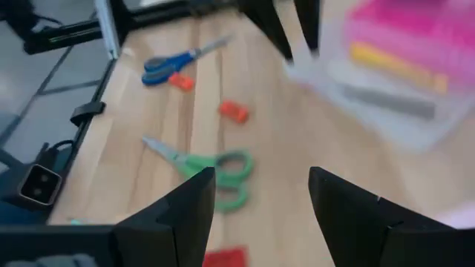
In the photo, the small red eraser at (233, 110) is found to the left of the gripper.
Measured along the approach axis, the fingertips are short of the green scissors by 17 cm.
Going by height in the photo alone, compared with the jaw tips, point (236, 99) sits higher.
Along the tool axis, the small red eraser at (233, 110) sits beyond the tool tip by 24 cm.
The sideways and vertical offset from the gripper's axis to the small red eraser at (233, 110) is 2 cm to the left and 3 cm down.
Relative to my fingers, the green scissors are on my left.
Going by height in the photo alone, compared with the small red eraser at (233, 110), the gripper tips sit lower.
